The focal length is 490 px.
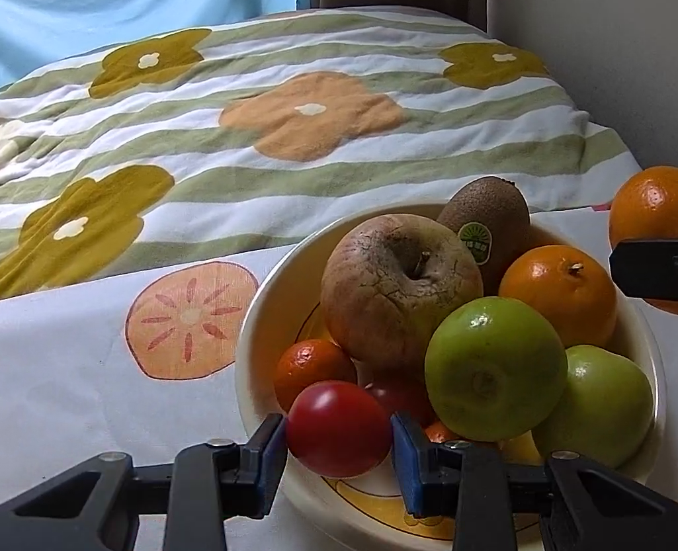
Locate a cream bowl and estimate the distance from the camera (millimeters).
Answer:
(253, 317), 220 millimeters

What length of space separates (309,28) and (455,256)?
94.7 cm

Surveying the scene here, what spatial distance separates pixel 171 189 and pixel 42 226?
209mm

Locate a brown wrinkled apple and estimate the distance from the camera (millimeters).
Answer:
(395,291), 190 millimeters

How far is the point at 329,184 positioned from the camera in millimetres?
635

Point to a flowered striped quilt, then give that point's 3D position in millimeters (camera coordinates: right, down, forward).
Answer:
(250,119), at (-140, -249, 749)

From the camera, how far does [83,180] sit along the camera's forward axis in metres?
0.669

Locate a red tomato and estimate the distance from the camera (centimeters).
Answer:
(339,427), 13.3 centimeters

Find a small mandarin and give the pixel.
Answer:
[313,371]

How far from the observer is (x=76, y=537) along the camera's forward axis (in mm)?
60

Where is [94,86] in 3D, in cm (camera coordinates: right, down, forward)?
(-52.4, -41.8, 92.0)

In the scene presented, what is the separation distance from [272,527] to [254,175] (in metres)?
0.525

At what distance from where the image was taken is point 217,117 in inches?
29.94

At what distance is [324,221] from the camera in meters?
0.591

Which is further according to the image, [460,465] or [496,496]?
[460,465]

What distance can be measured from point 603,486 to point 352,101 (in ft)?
2.533

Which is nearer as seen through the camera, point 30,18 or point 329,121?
point 329,121

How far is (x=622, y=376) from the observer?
0.548 ft

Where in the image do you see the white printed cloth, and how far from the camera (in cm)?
[51,384], 23.8 cm

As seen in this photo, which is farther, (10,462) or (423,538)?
(10,462)

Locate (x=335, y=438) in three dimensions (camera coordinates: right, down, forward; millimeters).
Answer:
(-1, 45, 132)

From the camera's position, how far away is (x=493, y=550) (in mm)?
62

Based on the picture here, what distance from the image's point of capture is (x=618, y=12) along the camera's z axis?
0.766 meters
